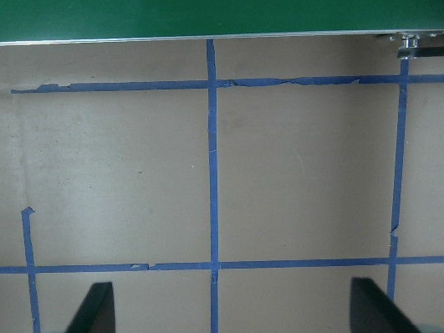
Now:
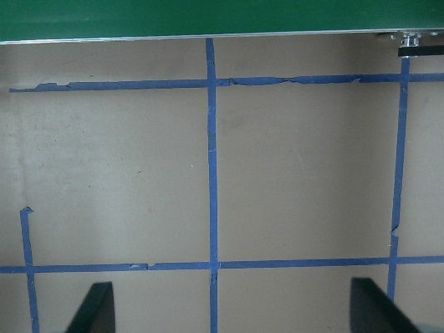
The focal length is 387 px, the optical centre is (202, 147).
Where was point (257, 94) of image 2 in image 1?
[258, 95]
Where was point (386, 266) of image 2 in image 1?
[386, 266]
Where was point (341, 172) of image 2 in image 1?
[341, 173]
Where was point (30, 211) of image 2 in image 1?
[31, 211]
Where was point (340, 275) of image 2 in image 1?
[340, 275]
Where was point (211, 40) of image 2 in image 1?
[211, 41]
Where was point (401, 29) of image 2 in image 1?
[400, 31]
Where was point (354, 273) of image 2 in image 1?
[354, 273]
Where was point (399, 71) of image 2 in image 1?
[398, 72]
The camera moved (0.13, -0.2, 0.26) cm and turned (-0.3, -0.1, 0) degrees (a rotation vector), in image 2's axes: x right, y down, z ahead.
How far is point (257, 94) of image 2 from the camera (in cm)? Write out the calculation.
Match in image 1: (258, 95)
Lens distortion: small
Without the rotation = (258, 95) rotated by (0.3, 0.1, 0) degrees = (259, 93)
Shift in x = 259 - 257 = 2 px, too small to triangulate
Depth by eye: about 48.1 cm
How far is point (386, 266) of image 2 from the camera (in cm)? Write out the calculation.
Match in image 1: (386, 266)
Lens distortion: small
Without the rotation = (386, 266) rotated by (0.3, 0.1, 0) degrees = (387, 264)
Shift in y = 264 - 266 = -2 px, too small to triangulate
Depth by eye: about 51.9 cm
